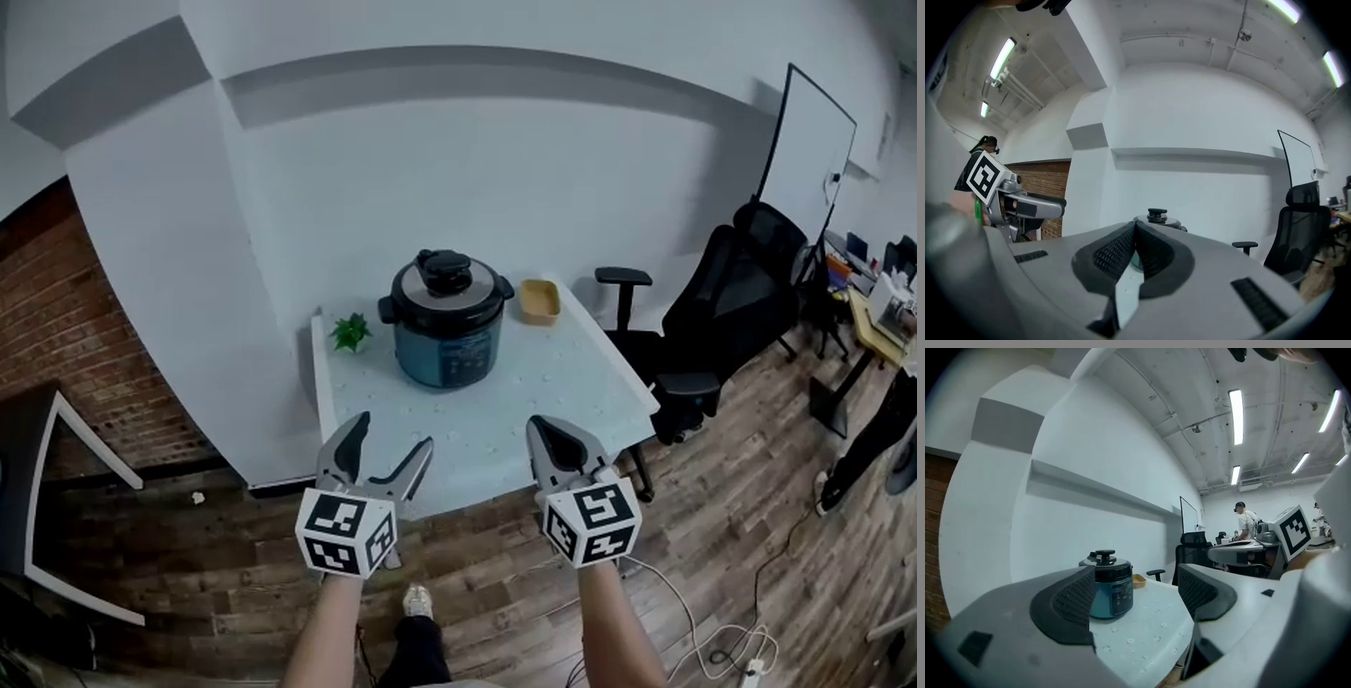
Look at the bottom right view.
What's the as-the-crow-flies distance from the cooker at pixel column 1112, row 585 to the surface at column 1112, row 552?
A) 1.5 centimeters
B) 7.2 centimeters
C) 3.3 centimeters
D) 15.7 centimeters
D)
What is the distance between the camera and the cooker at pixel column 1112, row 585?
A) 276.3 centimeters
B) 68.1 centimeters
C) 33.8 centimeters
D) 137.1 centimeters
C)
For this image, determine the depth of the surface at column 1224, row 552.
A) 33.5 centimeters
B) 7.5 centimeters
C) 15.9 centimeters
C)
